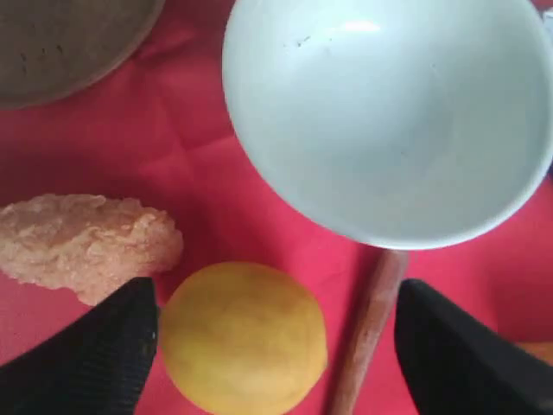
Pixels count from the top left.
- Say the depth of the point at (341, 230).
Options: 0.628 meters | 0.299 meters | 0.143 meters
- 0.143 meters
- Say the depth of the point at (64, 238).
Options: 0.159 meters | 0.318 meters | 0.040 meters | 0.080 meters
- 0.159 meters
- Say the depth of the point at (50, 288).
Options: 0.316 meters | 0.164 meters
- 0.164 meters
- Say the depth of the point at (276, 203).
Options: 0.195 meters | 0.635 meters | 0.428 meters | 0.289 meters
- 0.195 meters
- Say the depth of the point at (460, 383).
Options: 0.032 meters | 0.052 meters | 0.084 meters | 0.020 meters
- 0.084 meters
